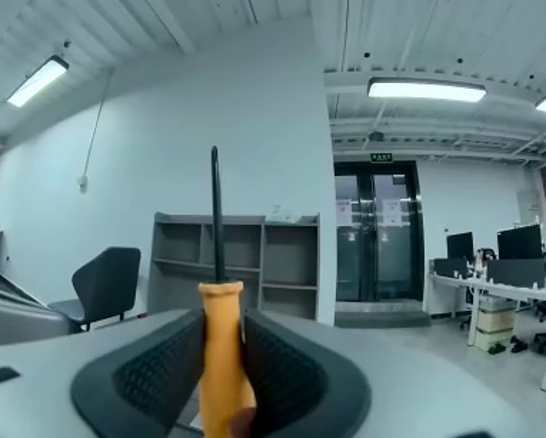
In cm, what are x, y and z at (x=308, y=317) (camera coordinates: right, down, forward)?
(18.3, 48.2, 103.6)

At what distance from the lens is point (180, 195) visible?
4.039 ft

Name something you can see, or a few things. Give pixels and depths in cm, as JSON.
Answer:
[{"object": "orange handle", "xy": [225, 374], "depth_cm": 9.7}]

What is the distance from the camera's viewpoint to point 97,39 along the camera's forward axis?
1179 mm

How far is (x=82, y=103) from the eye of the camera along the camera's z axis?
5.214 feet

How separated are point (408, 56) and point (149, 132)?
2232mm

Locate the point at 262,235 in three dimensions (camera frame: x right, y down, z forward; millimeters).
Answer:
(-48, 76, 997)

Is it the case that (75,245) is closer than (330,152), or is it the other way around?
(330,152)

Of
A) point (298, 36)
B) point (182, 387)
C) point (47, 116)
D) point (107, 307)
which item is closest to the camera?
point (182, 387)

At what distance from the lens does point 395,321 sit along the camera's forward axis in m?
3.026

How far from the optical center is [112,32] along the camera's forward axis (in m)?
1.171

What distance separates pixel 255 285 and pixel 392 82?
1868mm

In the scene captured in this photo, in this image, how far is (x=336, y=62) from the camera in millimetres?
1846

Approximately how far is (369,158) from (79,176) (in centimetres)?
374.3

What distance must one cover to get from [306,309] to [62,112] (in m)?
3.252

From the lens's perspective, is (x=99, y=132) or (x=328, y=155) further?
(x=99, y=132)

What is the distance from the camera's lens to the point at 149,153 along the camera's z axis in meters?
1.317

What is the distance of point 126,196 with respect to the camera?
51.18 inches
